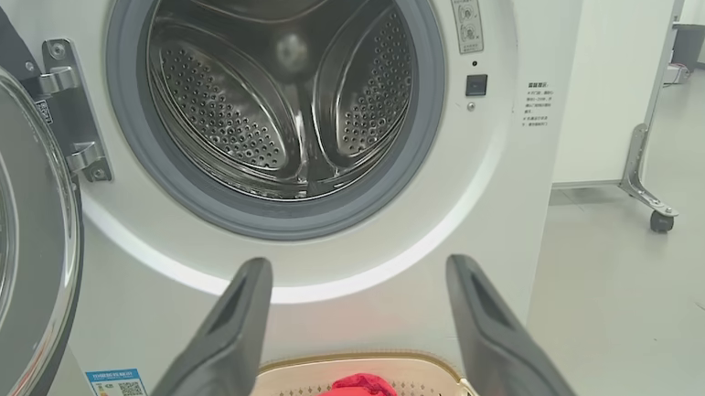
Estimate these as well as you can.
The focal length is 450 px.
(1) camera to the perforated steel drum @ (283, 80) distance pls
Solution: 510 millimeters
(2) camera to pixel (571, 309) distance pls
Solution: 955 millimeters
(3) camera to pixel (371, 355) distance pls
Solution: 564 millimeters
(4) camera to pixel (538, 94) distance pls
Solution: 477 millimeters
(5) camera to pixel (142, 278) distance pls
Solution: 521 millimeters
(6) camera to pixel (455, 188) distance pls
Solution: 523 millimeters
